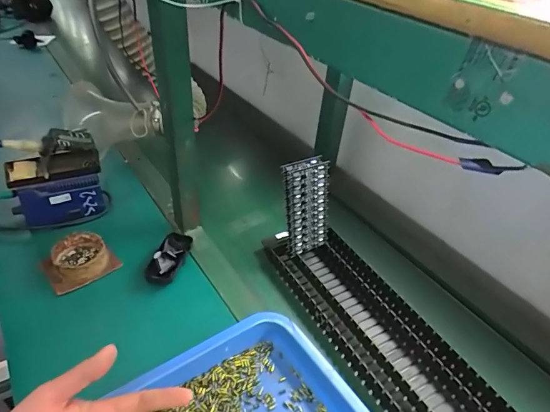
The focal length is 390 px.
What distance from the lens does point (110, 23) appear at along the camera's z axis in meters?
0.721

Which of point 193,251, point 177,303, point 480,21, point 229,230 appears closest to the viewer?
point 480,21

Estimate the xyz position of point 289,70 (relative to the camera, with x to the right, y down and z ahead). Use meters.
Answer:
(0.036, -0.358, 1.028)

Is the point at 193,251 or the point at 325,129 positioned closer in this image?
the point at 193,251

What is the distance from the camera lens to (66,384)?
0.327m

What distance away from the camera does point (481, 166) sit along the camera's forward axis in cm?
26.2

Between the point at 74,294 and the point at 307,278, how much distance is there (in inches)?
15.26

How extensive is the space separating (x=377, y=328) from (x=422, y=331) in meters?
0.067

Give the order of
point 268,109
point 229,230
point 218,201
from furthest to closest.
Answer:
1. point 268,109
2. point 218,201
3. point 229,230

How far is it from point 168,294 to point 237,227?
21.1 centimetres

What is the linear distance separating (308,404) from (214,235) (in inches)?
13.46

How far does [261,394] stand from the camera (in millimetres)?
516

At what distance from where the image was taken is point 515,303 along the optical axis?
2.421ft

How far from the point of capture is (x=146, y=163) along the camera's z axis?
92.9cm

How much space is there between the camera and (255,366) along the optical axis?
547 mm

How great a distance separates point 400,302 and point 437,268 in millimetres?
238

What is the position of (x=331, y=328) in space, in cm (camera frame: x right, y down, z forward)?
(8.5, 18.6, 59.8)

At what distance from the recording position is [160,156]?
91.6 centimetres

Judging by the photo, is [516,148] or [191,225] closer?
[516,148]

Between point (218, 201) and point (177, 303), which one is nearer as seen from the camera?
point (177, 303)

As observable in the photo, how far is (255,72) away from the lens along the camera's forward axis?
1.005 meters

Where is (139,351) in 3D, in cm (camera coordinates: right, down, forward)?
(-21.5, 23.2, 60.8)

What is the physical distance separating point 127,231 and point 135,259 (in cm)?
9.3
